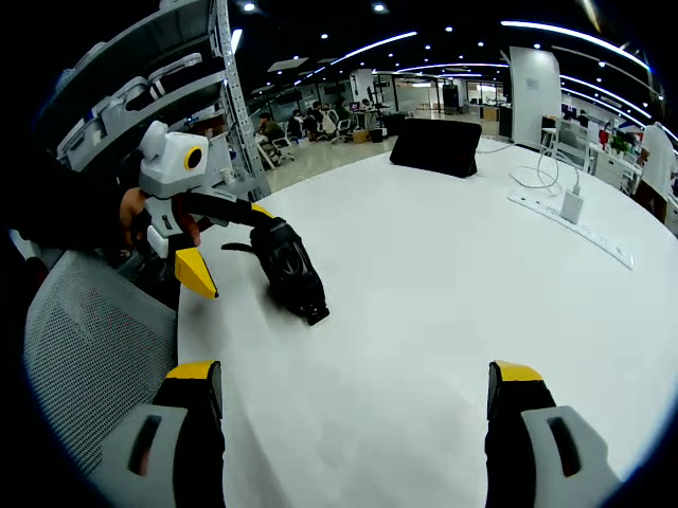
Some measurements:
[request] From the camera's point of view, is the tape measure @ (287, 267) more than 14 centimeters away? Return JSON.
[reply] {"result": true}
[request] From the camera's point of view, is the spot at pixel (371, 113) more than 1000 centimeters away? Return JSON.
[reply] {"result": false}
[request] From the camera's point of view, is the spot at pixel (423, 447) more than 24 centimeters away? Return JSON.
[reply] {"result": false}
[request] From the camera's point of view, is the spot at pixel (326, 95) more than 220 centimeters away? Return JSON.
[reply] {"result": true}
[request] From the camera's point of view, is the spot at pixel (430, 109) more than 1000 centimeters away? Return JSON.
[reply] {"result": false}
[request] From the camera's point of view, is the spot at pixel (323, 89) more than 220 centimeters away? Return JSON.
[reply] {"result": true}
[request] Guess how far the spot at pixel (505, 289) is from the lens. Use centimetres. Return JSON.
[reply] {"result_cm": 20}
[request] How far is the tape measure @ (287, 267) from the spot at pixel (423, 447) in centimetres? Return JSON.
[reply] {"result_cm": 19}
